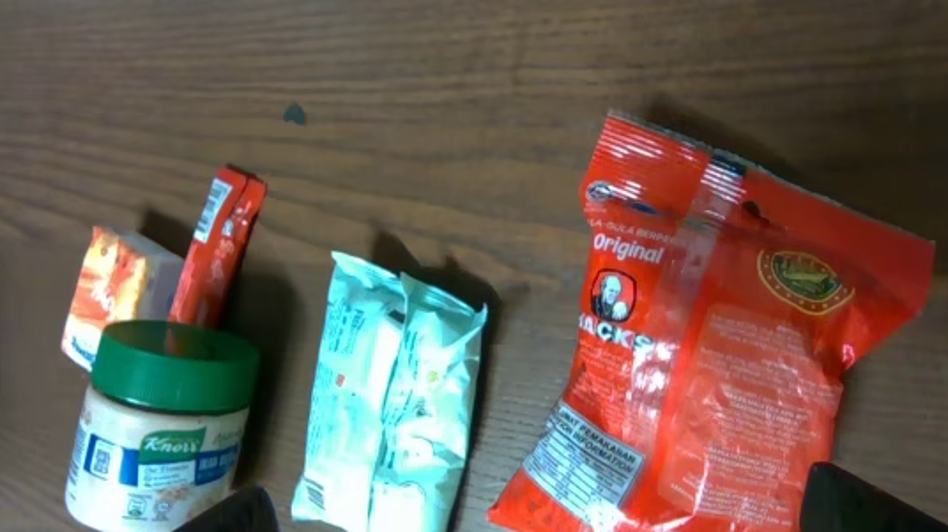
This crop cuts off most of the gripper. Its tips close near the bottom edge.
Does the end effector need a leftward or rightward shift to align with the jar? left
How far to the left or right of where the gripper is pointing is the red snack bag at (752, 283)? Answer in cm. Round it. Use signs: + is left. -7
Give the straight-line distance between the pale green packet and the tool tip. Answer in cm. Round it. 15
